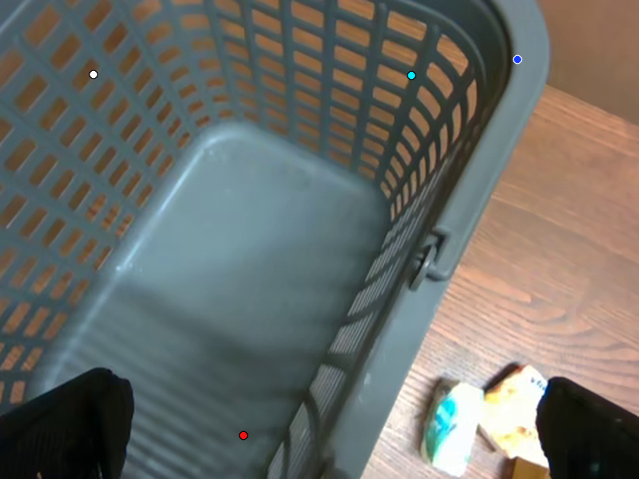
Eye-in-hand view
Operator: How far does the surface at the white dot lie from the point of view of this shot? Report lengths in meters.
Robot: 0.334 m
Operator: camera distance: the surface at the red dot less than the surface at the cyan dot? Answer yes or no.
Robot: no
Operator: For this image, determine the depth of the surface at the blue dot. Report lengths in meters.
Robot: 0.201 m
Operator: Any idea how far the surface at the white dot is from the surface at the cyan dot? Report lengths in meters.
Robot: 0.239 m
